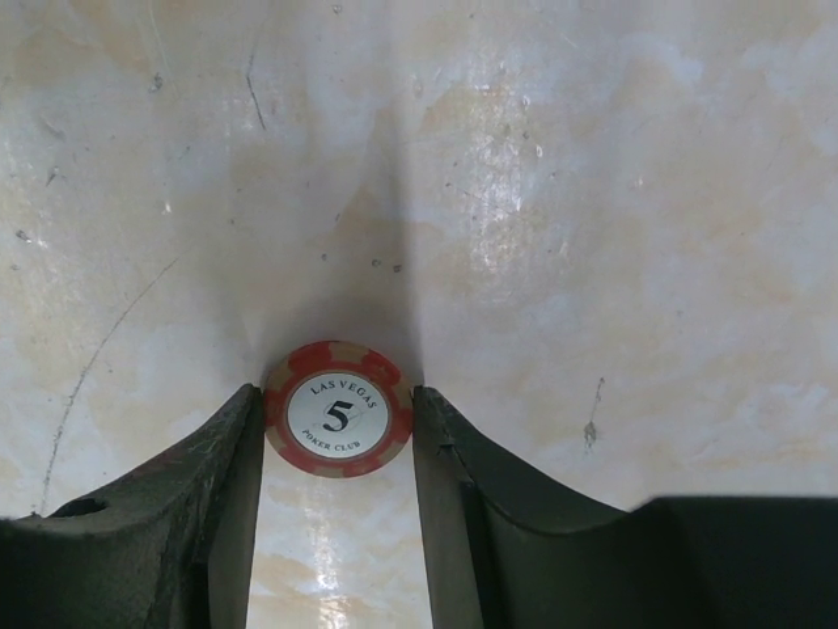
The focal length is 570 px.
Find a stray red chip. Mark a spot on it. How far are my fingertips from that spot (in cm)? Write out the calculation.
Where the fingertips would meet: pixel (345, 396), depth ≈ 14.9 cm
Stray red chip: pixel (338, 406), depth ≈ 14.5 cm
Ahead = object depth - fingertip depth = 14.5 - 14.9 = -0.4 cm
Right of the fingertips ≈ -0.2 cm
Down from the fingertips ≈ 0.2 cm
Straight-line distance = √(ahead² + right² + down²) = √((-0.4)² + (-0.2)² + 0.2²) = 0.5 cm
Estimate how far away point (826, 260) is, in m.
0.143
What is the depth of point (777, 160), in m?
0.133
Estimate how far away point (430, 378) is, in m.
0.154
